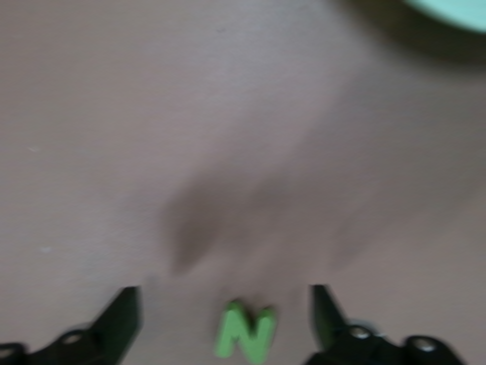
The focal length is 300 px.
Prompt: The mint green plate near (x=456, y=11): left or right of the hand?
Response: Right

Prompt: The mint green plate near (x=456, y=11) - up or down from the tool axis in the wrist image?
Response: Up

